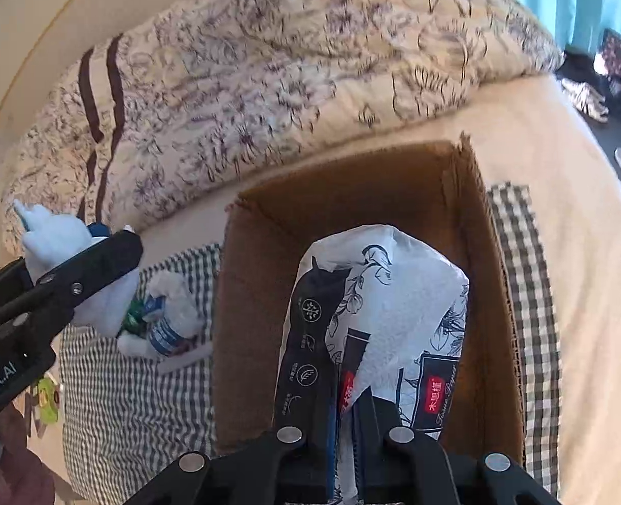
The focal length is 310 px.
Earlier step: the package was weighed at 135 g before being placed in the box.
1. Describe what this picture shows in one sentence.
Black gripper jaws reach into an open cardboard box holding a crumpled white and black package, on a bed with patterned fabrics, while another gripper holds something white at the left.
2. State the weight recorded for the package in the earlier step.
135 g
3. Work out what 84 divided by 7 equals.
84 divided by 7 equals 12.
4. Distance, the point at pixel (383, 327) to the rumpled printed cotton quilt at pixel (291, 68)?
0.480 metres or so.
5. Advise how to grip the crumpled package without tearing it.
Pinch it gently and lift slowly
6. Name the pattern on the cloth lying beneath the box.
Dark and white checks
